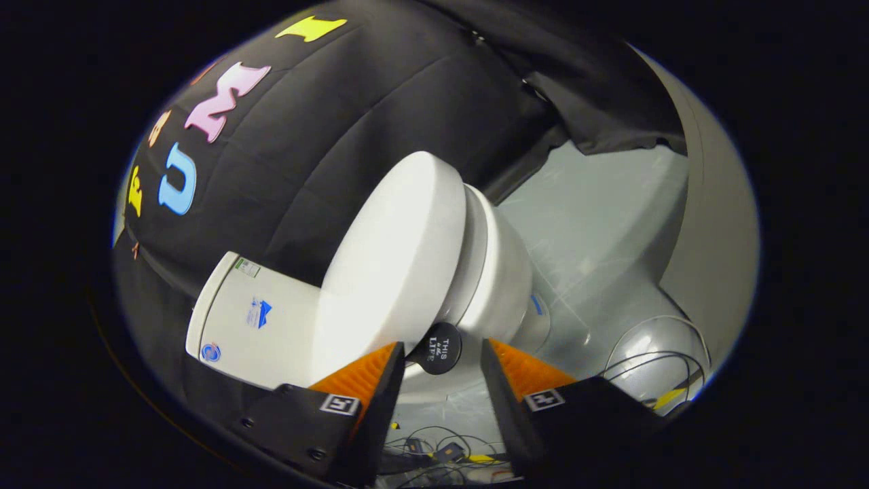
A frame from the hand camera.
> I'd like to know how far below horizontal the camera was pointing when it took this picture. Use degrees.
37
